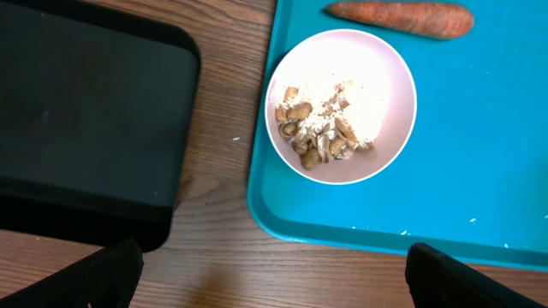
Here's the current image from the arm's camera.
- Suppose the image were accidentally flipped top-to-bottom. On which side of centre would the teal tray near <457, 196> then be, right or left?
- Right
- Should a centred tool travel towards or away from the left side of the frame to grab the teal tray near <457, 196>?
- Away from
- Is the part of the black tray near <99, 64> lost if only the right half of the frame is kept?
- Yes
